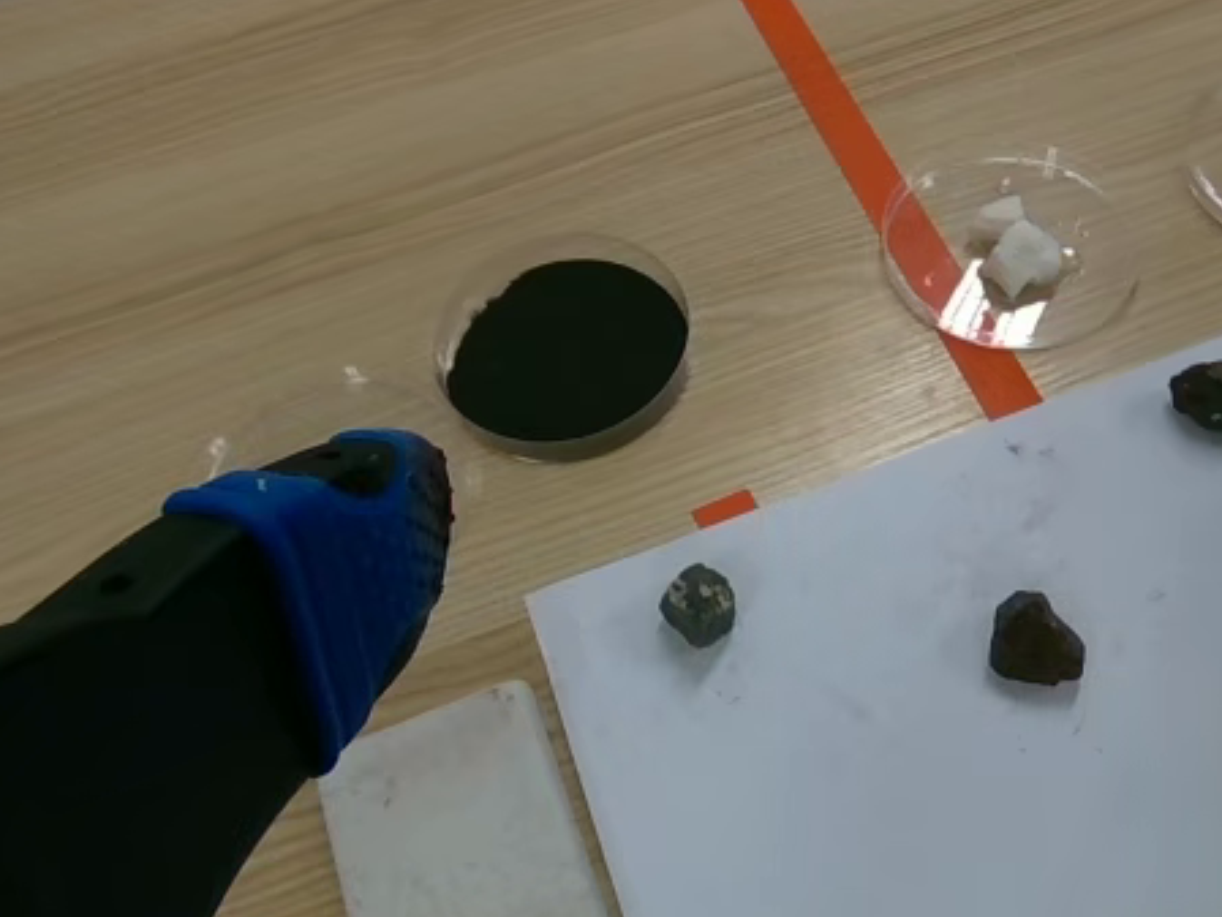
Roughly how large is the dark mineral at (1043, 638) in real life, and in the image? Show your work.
Real size ≈ 2.4 cm
Edge pixels: (995, 631), (1081, 644)
Size in the image = √((1081 − 995)² + (644 − 631)²) = 87 px
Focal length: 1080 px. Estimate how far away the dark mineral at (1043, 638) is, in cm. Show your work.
Depth = focal length × real size ÷ size in the image = 1080 × 2.4 ÷ 87 = 29.8 cm
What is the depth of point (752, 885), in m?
0.29
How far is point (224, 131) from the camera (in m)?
0.44
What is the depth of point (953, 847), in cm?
28.9
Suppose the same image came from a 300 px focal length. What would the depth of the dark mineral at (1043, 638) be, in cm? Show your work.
Depth = focal length × real size ÷ size in the image = 300 × 2.4 ÷ 87 = 8.3 cm
